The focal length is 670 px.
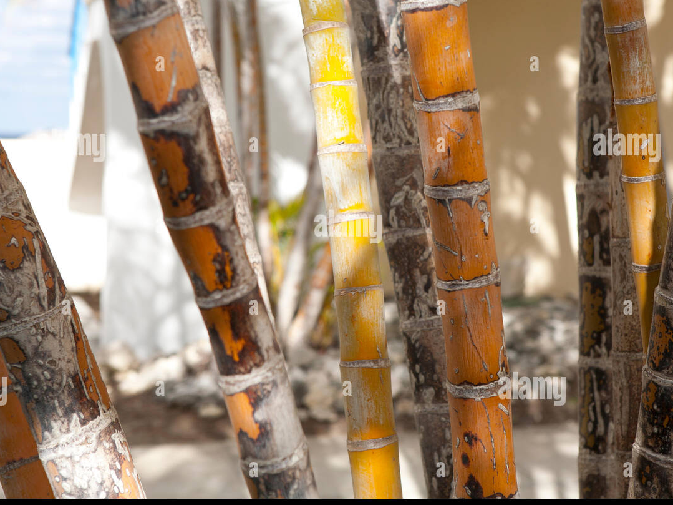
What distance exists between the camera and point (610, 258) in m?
1.44

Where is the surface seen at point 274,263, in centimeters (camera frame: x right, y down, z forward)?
(-47, 8, 504)

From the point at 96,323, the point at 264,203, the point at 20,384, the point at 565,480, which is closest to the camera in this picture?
the point at 20,384

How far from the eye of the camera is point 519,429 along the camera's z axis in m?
4.10

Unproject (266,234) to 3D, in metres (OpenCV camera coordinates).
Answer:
(-0.52, -0.13, 4.94)

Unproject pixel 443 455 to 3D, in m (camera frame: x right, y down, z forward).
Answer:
(0.23, 0.43, 1.41)

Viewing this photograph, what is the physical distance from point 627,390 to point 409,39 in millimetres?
817

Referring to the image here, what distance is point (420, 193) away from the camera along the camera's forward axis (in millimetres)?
1349

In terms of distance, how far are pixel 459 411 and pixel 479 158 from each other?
0.40m

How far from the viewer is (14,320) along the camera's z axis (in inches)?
33.9

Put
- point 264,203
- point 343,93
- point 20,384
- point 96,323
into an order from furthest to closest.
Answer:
1. point 96,323
2. point 264,203
3. point 343,93
4. point 20,384

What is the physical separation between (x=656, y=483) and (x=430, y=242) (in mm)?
593

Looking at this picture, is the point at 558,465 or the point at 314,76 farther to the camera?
the point at 558,465

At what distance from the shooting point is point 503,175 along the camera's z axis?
6.22 metres

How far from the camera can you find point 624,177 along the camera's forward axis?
120cm

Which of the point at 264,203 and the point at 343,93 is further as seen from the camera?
the point at 264,203

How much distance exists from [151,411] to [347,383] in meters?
3.50

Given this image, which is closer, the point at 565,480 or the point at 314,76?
the point at 314,76

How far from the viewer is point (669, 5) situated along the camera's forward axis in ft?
15.6

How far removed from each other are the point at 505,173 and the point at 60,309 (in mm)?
5710

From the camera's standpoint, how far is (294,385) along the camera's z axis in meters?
4.58

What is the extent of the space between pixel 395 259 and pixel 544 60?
496cm

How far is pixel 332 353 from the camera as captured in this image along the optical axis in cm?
506
